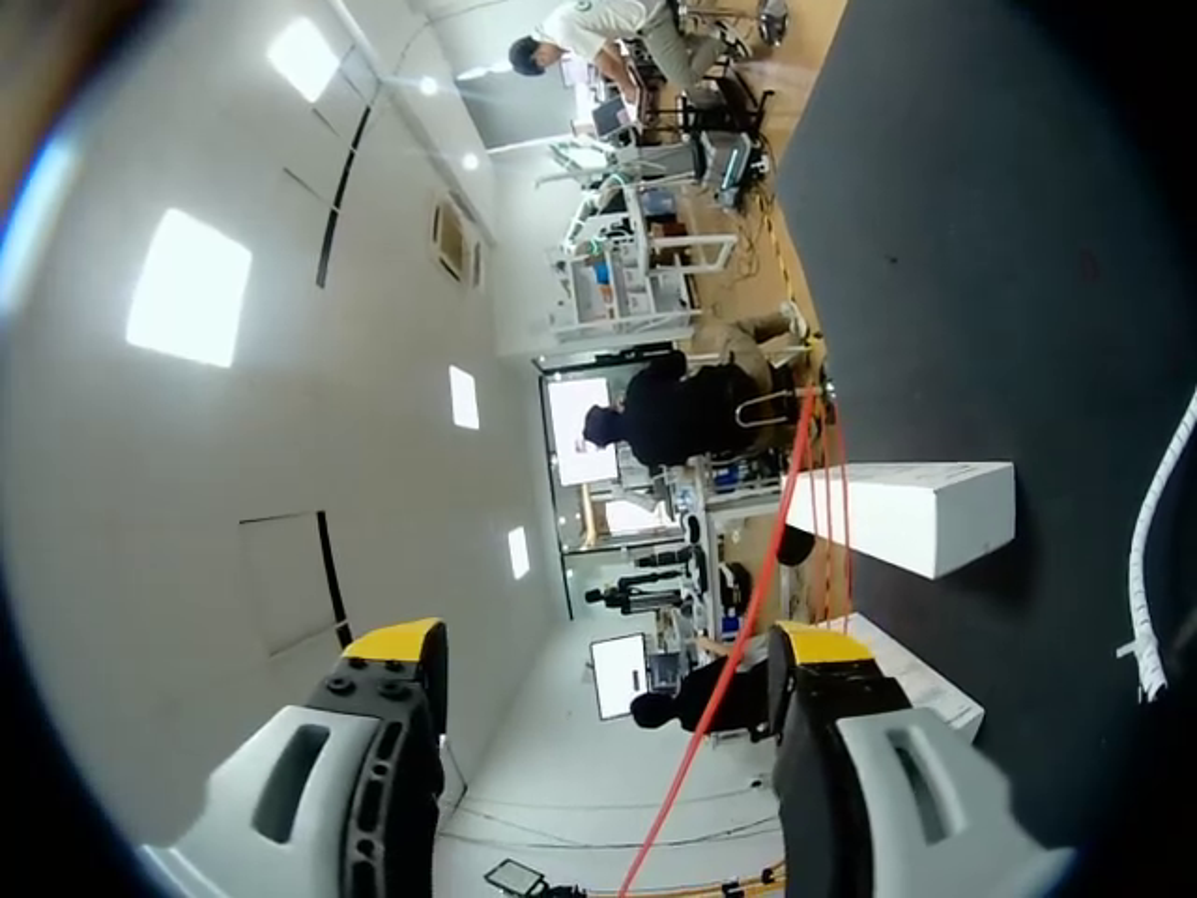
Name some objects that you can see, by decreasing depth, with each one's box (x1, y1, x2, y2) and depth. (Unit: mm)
ceiling light panel: [507, 528, 529, 580], 4860 mm
ceiling light panel: [449, 367, 479, 430], 3730 mm
white desk: [623, 181, 739, 275], 2680 mm
white desk: [679, 458, 789, 640], 1912 mm

